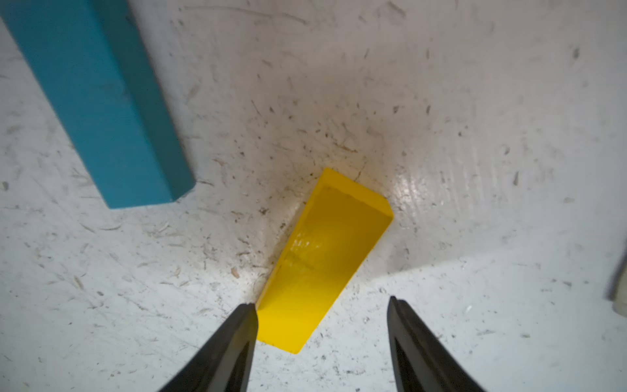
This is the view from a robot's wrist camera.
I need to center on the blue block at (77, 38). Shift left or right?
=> Left, judging by the image.
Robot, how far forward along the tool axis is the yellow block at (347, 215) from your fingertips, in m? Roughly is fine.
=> Roughly 0.01 m.
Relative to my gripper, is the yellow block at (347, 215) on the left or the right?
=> Confirmed: right.
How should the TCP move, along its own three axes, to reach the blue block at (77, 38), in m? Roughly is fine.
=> The fingertips will meet the blue block at (77, 38) after a gripper-frame move of 0.07 m left, 0.10 m up and 0.02 m forward.
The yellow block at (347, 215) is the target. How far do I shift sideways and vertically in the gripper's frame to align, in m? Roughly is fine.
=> The gripper should go 0.01 m right and 0.04 m up.
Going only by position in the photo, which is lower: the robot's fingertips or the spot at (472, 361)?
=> In the photo, the spot at (472, 361) appears lower than the robot's fingertips.
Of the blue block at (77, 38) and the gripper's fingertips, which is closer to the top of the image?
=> The blue block at (77, 38) is closer to the top edge than the gripper's fingertips.
